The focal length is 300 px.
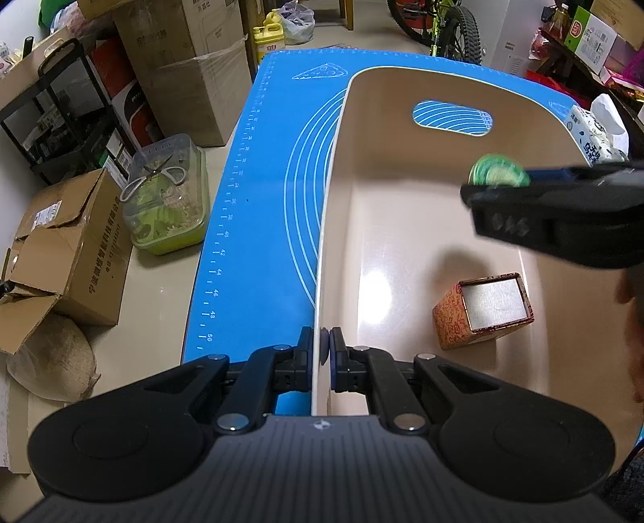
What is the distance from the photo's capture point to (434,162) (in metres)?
0.284

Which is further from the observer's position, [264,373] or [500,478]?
[264,373]

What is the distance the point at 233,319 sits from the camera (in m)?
0.234

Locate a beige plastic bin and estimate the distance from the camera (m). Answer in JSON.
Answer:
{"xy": [403, 133], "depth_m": 0.262}

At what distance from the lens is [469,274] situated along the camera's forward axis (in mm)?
249

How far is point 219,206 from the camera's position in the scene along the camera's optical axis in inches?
11.27

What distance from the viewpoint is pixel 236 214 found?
28.2 cm

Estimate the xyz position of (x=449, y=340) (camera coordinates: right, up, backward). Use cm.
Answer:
(9.4, -5.7, -20.3)

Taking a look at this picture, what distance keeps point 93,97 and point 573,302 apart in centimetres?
113.9

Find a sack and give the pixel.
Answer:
(48,362)

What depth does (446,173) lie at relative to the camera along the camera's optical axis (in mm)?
289

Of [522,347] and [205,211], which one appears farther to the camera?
[205,211]

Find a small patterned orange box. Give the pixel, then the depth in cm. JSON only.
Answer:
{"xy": [481, 310], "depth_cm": 17.6}

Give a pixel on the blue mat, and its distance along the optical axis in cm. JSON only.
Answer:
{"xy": [274, 169], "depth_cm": 30.9}

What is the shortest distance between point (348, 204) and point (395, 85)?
11.4cm

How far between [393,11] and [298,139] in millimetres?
1753

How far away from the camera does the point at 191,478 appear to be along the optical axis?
0.132ft

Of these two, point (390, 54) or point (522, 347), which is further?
point (390, 54)

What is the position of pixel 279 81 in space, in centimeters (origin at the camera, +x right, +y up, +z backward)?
(-6.6, 28.2, -40.1)

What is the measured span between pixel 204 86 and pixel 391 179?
776 mm

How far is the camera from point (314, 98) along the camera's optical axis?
0.374 meters

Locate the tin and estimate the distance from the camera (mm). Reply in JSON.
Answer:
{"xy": [498, 170], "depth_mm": 163}
